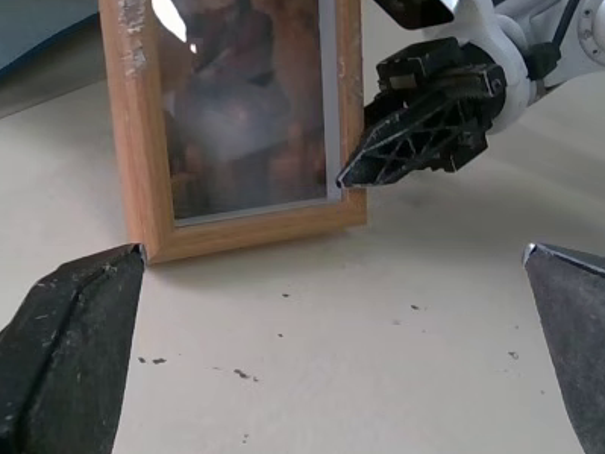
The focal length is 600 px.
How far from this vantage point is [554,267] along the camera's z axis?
0.310ft

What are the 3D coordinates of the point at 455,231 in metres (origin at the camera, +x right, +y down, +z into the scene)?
(0.084, 0.003, 0.333)

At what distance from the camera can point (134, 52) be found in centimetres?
23.2

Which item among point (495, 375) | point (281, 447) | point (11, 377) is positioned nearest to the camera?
point (11, 377)

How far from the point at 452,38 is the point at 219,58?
0.122m

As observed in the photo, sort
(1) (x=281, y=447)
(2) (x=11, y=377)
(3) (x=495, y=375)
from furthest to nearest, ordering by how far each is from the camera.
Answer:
(3) (x=495, y=375), (1) (x=281, y=447), (2) (x=11, y=377)

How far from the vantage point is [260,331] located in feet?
0.803

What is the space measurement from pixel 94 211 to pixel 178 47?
8.5cm

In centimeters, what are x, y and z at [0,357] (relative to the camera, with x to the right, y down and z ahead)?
(-3.4, 1.5, 6.6)

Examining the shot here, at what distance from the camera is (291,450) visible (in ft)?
0.671

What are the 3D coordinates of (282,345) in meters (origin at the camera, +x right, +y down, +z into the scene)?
(-0.008, 0.048, 0.241)

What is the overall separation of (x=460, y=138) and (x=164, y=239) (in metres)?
0.159

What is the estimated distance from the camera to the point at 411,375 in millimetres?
244

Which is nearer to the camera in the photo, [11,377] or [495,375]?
[11,377]

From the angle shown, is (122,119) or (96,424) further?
(122,119)

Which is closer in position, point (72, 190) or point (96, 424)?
point (96, 424)

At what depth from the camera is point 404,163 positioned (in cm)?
30.0

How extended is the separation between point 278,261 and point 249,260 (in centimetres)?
1.4

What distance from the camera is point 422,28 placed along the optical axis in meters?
0.314

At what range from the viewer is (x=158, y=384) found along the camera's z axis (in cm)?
21.3

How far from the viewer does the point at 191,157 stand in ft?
0.844

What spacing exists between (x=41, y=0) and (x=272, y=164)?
0.240 m

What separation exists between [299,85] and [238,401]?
144 millimetres
